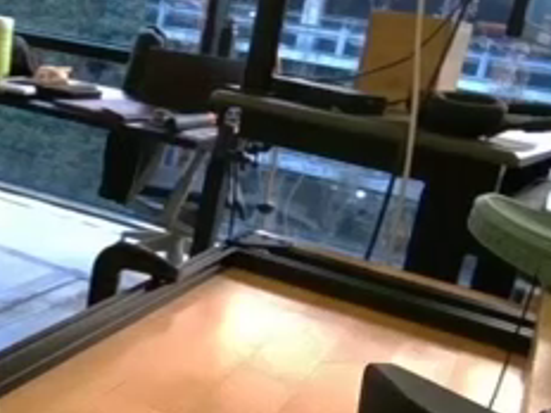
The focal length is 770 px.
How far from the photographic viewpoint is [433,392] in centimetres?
9.8

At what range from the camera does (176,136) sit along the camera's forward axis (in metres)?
1.864

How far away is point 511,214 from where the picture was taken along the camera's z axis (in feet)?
1.412

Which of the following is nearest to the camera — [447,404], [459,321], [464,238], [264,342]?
[447,404]

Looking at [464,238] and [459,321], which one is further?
[464,238]

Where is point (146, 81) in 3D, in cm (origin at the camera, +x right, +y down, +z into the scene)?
(-42.6, -40.2, 249.2)

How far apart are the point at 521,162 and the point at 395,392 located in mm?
975

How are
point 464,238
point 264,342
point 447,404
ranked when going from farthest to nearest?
point 464,238
point 264,342
point 447,404

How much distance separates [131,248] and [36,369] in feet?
0.673

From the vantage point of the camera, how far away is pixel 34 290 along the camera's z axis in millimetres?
2680

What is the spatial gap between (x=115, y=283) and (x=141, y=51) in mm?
2016

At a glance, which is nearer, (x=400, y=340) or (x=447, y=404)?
(x=447, y=404)

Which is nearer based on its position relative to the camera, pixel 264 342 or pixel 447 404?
pixel 447 404

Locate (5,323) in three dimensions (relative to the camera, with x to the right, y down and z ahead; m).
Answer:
(-0.875, 0.381, 2.374)

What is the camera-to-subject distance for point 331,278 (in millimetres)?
814

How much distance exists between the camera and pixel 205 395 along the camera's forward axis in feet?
1.761

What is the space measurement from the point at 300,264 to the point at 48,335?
35.9 cm

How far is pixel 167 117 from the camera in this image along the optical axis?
213.6cm

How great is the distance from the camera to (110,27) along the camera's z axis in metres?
3.503

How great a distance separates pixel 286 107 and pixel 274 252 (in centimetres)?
33.9

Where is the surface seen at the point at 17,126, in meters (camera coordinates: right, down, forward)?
(-1.241, -0.388, 3.582)

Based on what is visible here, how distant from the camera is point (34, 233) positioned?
324.7 cm

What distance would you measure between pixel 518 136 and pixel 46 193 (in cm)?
284.4
